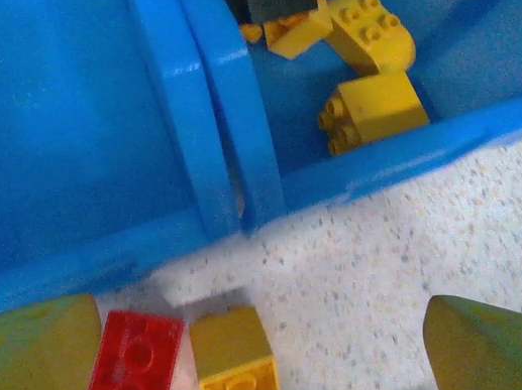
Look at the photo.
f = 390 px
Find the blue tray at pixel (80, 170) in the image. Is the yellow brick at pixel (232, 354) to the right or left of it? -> right
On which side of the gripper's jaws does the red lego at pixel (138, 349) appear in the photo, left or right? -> left
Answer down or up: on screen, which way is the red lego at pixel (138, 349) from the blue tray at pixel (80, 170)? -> down
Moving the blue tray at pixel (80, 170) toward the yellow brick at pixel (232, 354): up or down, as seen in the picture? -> down
